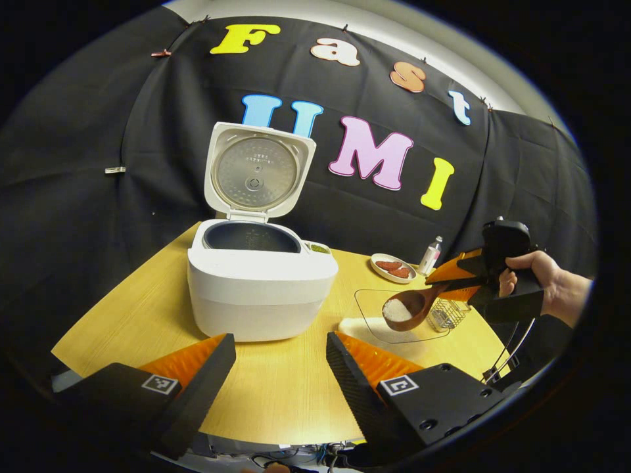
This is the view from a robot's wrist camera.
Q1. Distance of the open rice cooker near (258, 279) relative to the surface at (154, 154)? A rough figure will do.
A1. 84 centimetres

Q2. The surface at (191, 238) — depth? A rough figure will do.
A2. 64 centimetres

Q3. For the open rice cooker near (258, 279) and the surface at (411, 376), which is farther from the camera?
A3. the open rice cooker near (258, 279)

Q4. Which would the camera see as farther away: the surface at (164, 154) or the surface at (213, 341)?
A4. the surface at (164, 154)

